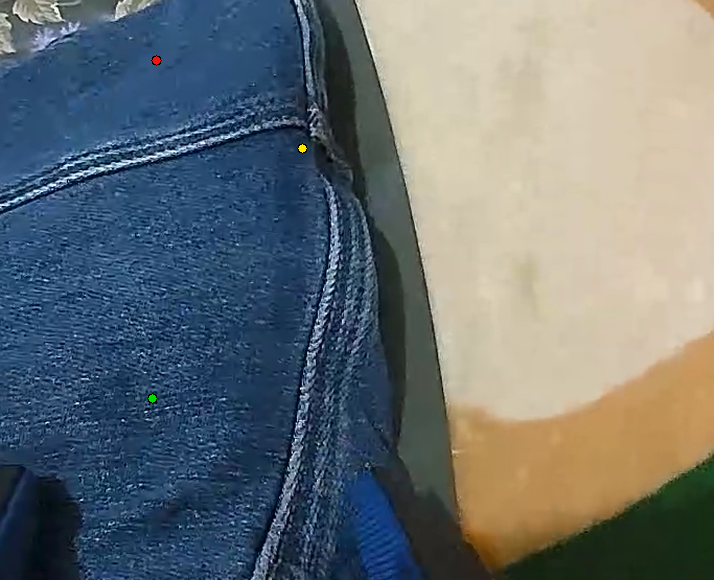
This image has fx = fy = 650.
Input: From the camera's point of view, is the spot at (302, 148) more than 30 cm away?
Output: No
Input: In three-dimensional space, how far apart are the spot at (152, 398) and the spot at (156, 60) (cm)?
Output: 11.3 cm
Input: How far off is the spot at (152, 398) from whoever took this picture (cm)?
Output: 12.3 cm
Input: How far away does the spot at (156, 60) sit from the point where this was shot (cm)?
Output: 18.3 cm
